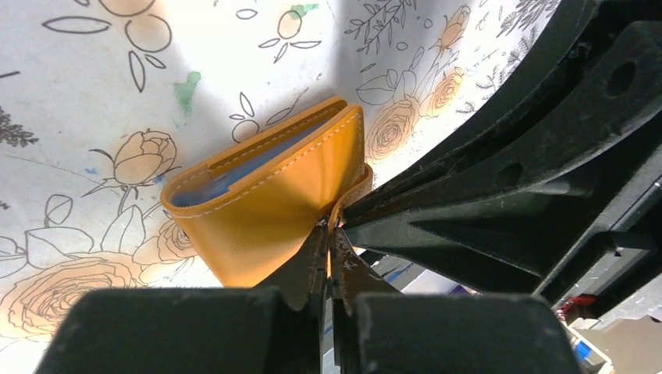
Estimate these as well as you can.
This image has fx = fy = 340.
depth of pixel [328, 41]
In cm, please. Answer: About 11 cm.
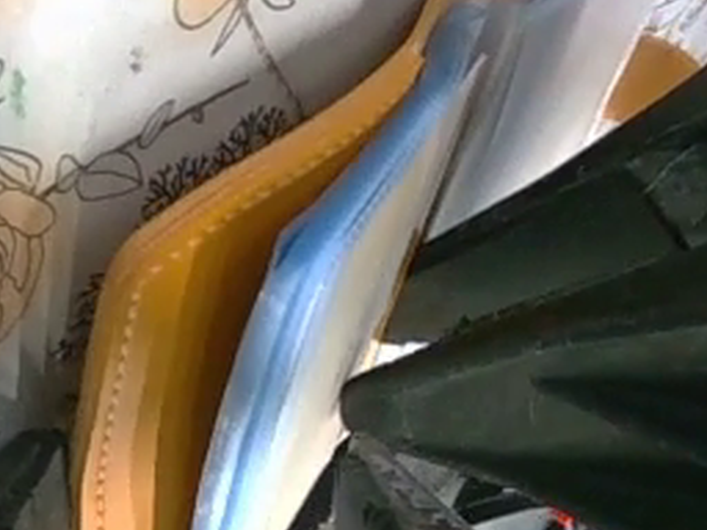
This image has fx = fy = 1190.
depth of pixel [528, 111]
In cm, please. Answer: About 21 cm.
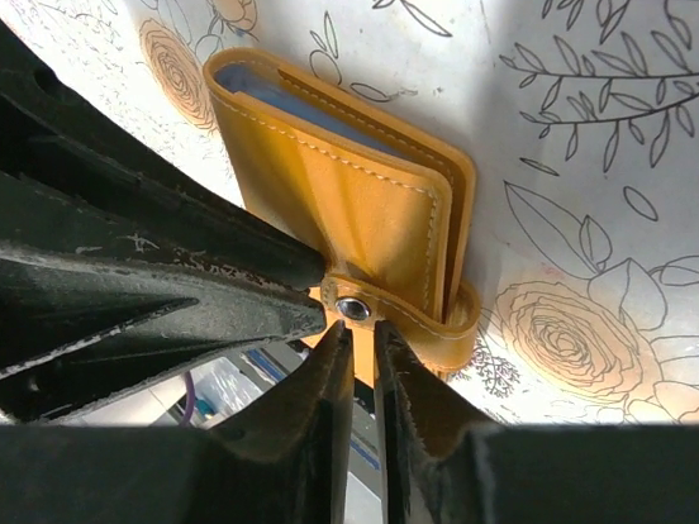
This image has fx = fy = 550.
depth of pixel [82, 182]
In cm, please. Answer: About 13 cm.
